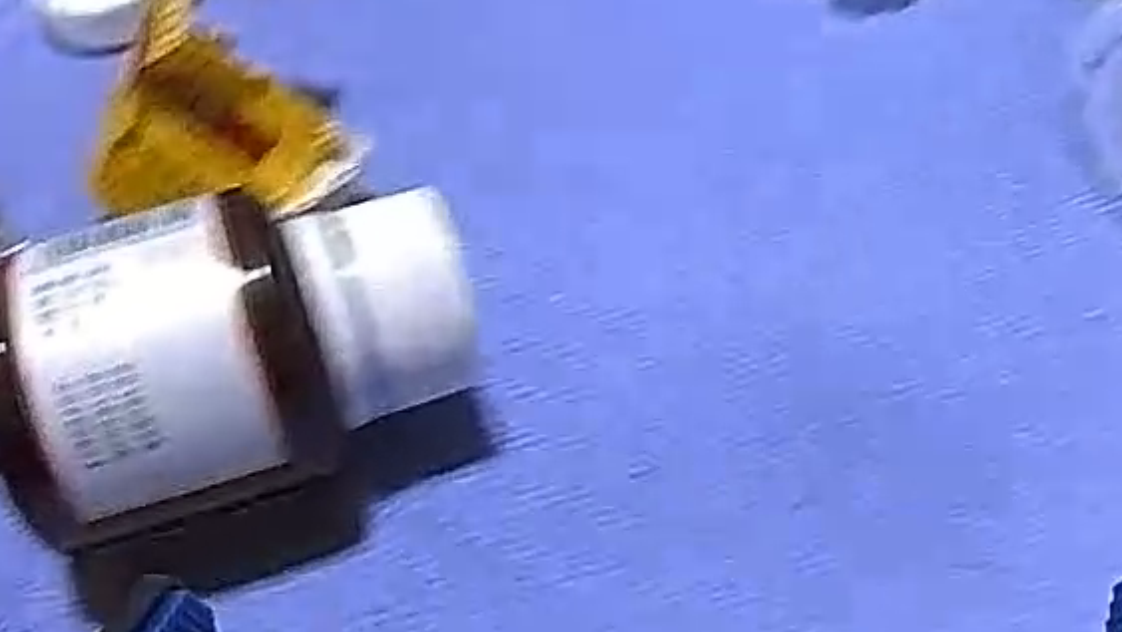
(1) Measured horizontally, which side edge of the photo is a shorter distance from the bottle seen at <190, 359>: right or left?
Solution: Left.
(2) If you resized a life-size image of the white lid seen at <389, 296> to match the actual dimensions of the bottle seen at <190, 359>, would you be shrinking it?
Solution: No.
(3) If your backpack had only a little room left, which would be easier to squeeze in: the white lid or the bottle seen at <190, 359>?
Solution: The white lid.
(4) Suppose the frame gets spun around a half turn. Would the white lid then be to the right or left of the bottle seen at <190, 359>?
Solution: Left.
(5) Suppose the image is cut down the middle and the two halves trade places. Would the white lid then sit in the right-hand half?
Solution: Yes.
